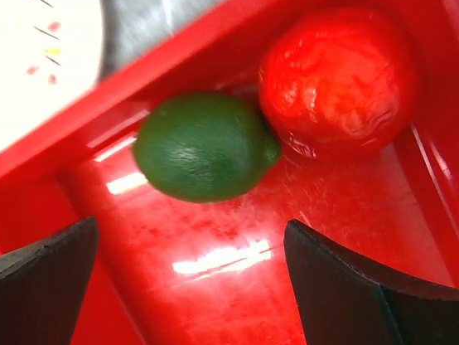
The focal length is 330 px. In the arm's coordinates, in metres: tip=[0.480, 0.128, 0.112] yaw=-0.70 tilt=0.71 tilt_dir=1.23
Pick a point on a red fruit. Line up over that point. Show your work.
Red fruit: pixel (340, 80)
Spot straight below the gripper: (213, 202)
Gap right in the picture ≈ 0.062 m
Gap up in the picture ≈ 0.064 m
Picture right, in the arm's axes = (cos(yaw), sin(yaw)) = (cos(-0.70), sin(-0.70)) = (0.765, -0.644)
Picture up, in the arm's axes = (-sin(yaw), cos(yaw)) = (0.644, 0.765)
Move = gap right × picture right + gap up × picture up = 0.062 × (0.765, -0.644) + 0.064 × (0.644, 0.765) = (0.089, 0.009) m
Goal = tip + move = (0.480, 0.128) + (0.089, 0.009) = (0.569, 0.137) m
Distance to move = √(0.089² + 0.009²) = 0.089 m
Lined up to begin with (within 0.02 m)? 0.089 ≥ 0.02, so no
